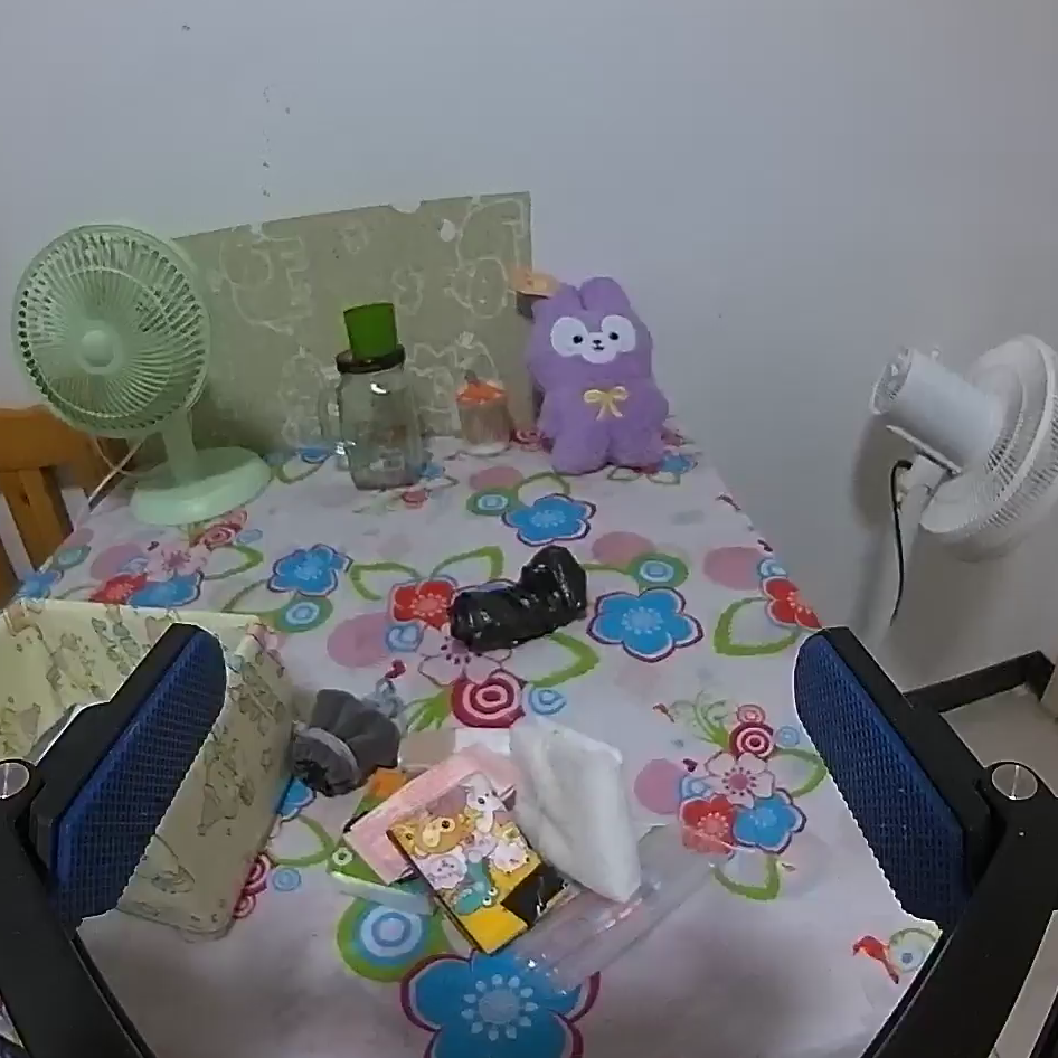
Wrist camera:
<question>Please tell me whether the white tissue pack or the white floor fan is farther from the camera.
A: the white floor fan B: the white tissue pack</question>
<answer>A</answer>
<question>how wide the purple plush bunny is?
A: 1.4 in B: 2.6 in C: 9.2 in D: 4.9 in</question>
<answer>D</answer>
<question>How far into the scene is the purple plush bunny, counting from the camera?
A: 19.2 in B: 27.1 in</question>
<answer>B</answer>
